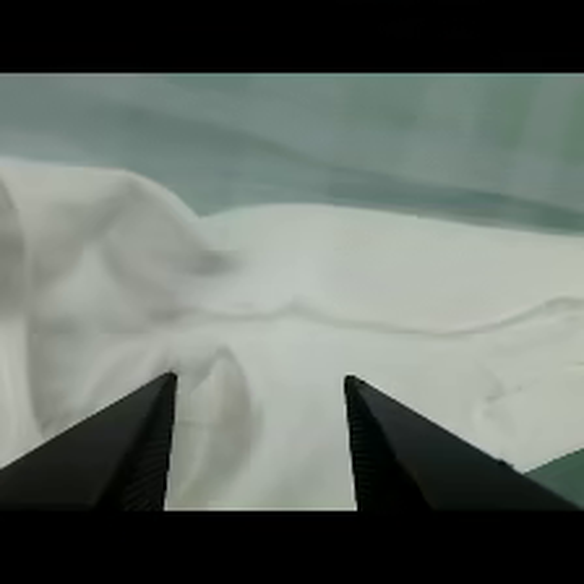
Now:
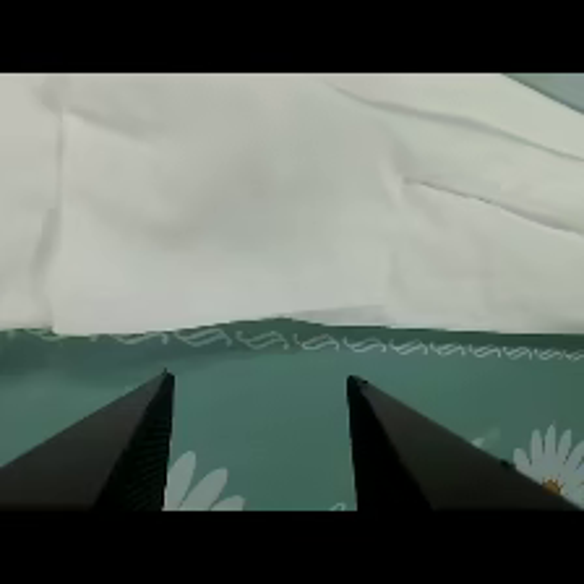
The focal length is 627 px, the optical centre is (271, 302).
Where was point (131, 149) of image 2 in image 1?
[218, 444]
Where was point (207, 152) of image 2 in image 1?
[294, 414]
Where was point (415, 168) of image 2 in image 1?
[489, 344]
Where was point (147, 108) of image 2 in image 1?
[238, 395]
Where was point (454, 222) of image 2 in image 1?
[510, 380]
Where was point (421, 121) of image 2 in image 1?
[505, 295]
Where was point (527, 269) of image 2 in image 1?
[559, 394]
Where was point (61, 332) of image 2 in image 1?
out of view
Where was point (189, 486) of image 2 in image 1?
out of view
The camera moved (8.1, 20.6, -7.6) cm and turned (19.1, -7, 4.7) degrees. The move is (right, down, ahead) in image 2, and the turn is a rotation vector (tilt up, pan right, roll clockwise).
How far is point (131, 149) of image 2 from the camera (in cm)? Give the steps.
Same point in image 1: (218, 444)
Lens distortion: small
Without the rotation = (218, 444) rotated by (-19.1, 7, -4.7) degrees = (316, 692)
Disparity in y = 692 - 149 = 543 px
Pixels from centre = 692 - 302 = 390 px
Depth = (focal length * move down - pixels from centre * move ahead) / disparity = (627 * 20.6 - 390 * (-7.6)) / 543 = (12916.2 - (-2964)) / 543 = 15880.2 / 543 = 29.2 cm
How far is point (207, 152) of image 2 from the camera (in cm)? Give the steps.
Same point in image 1: (294, 414)
Lens distortion: small
Without the rotation = (294, 414) rotated by (-19.1, 7, -4.7) degrees = (400, 650)
Disparity in y = 650 - 152 = 498 px
Pixels from centre = 650 - 302 = 348 px
Depth = (focal length * move down - pixels from centre * move ahead) / disparity = (627 * 20.6 - 348 * (-7.6)) / 498 = (12916.2 - (-2644.8)) / 498 = 15561 / 498 = 31.2 cm
